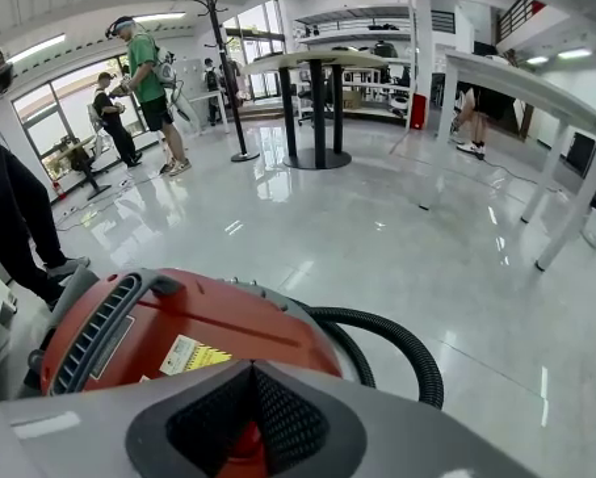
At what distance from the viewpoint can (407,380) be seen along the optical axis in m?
0.42

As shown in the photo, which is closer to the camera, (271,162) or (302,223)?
(302,223)

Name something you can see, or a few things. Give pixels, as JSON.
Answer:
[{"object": "red lid", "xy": [191, 321]}]

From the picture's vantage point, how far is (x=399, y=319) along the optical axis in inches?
21.76

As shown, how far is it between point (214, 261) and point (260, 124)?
354.3 centimetres

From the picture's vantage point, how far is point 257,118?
401.9 centimetres

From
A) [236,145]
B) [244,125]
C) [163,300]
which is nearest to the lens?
[163,300]

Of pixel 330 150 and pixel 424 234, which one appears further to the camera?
pixel 330 150

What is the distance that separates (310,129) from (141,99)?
2038mm

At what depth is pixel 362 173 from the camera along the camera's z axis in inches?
53.37

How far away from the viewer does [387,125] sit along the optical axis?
2838 millimetres

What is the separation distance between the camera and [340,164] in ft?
4.83

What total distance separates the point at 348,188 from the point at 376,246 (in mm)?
505

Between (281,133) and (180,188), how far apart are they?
168.7 cm

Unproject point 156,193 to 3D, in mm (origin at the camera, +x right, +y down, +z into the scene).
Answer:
(-1198, -439, 1457)

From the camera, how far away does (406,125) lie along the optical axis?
2.70m

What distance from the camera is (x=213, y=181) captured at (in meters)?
1.46

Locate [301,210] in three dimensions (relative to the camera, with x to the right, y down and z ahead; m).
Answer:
(0.018, -0.143, 1.020)
